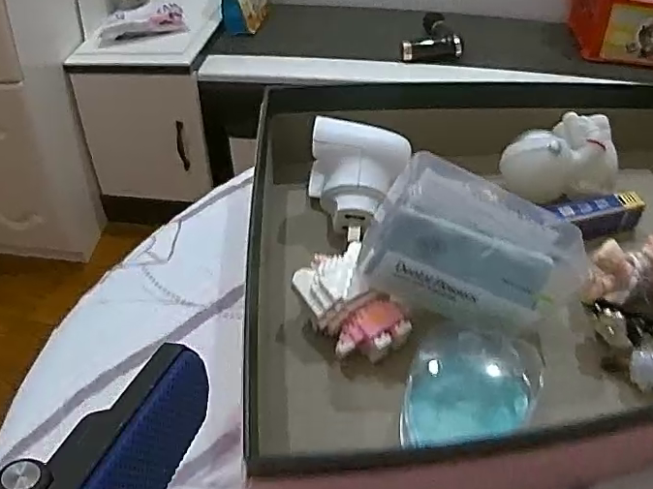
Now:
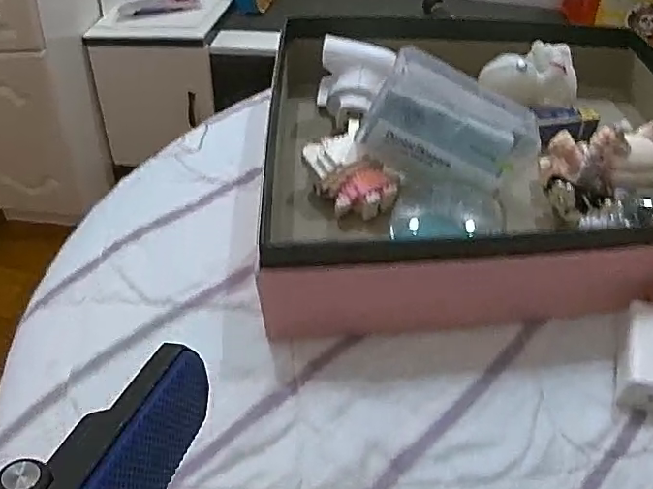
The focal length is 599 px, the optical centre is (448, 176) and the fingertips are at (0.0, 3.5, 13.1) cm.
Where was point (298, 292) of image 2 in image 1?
out of view
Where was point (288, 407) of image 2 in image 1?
out of view
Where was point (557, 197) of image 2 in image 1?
[604, 326]
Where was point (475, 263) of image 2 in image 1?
[510, 456]
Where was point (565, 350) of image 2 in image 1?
out of view
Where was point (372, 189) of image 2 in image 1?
[381, 330]
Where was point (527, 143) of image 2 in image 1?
[568, 265]
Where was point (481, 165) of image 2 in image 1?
[514, 297]
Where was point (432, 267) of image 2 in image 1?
[459, 465]
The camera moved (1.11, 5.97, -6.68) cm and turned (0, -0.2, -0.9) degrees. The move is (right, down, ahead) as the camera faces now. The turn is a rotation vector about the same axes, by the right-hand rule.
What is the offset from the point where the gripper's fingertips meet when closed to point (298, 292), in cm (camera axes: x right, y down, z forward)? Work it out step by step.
Match in image 1: out of view, so can't triangulate
Depth ≈ 24.7 cm
Right of the camera ≈ -6.4 cm
Down from the camera ≈ 5.0 cm
Offset = (right, down, depth) − fingertips = (-6.4, 5.0, 24.7) − (0.0, 3.5, 13.1) = (-6.4, 1.5, 11.6) cm
Is that point where the fingertips would close? no
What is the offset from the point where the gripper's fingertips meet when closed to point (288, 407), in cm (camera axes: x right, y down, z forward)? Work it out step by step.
Match in image 1: out of view, so can't triangulate
Depth ≈ 23.4 cm
Right of the camera ≈ -6.8 cm
Down from the camera ≈ 9.8 cm
Offset = (right, down, depth) − fingertips = (-6.8, 9.8, 23.4) − (0.0, 3.5, 13.1) = (-6.8, 6.3, 10.3) cm
Is that point where the fingertips would close? no
